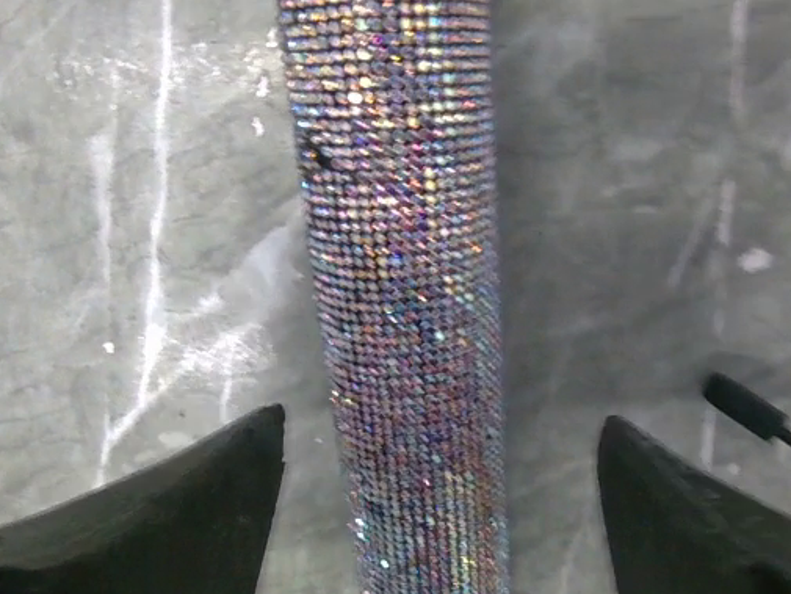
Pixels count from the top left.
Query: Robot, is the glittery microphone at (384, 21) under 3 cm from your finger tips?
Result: no
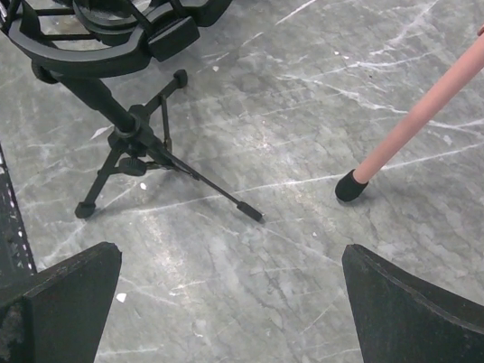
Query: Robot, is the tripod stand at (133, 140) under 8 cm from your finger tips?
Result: no
